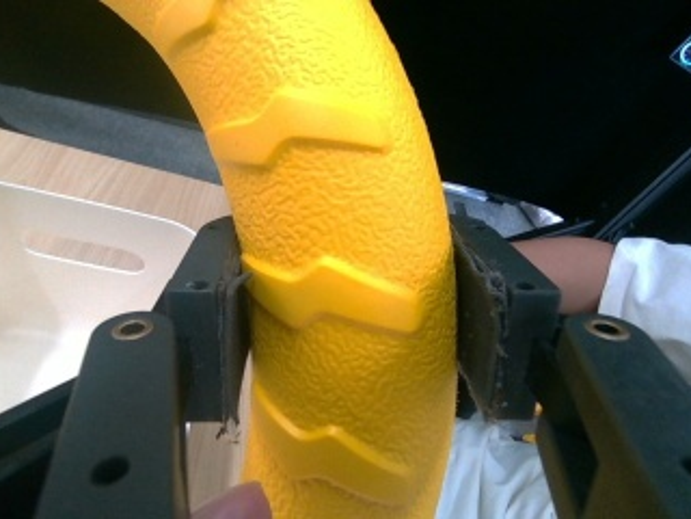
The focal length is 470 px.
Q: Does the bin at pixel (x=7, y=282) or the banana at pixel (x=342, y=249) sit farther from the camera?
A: It would be the bin.
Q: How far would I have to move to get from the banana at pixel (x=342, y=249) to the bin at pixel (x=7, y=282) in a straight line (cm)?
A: I'd say 34.4 centimeters.
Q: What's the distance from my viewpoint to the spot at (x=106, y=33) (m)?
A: About 1.169 meters.
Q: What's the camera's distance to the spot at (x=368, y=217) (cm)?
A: Estimated at 8.1 centimeters.
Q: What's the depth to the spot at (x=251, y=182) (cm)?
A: 8.4 centimeters from the camera.
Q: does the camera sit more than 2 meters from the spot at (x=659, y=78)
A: No.
